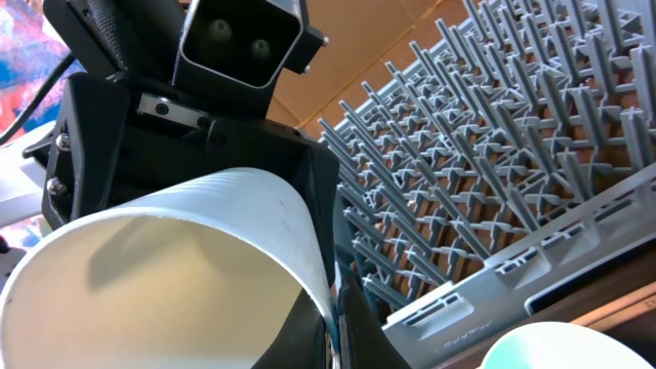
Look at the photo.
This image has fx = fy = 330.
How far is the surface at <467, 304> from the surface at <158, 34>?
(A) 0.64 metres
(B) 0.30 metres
(B) 0.30 metres
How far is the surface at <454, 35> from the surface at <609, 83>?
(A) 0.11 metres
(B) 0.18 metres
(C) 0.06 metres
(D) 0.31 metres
(D) 0.31 metres
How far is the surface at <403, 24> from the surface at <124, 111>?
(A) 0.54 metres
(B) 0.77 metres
(B) 0.77 metres
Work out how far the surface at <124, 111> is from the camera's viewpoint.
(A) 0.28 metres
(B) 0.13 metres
(B) 0.13 metres
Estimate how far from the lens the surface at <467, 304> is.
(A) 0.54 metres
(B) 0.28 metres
(B) 0.28 metres
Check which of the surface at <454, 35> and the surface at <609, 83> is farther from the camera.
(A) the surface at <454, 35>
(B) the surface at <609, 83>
(A) the surface at <454, 35>
